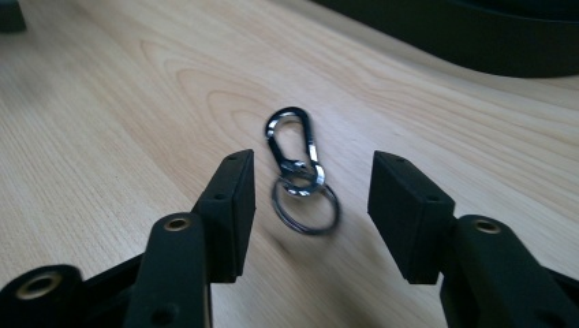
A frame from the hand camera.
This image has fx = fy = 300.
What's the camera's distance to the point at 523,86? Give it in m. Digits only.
0.138
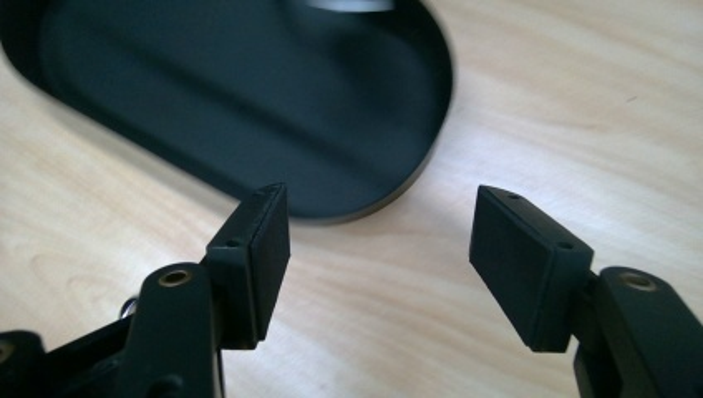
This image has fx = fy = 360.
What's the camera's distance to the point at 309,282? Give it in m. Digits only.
0.202
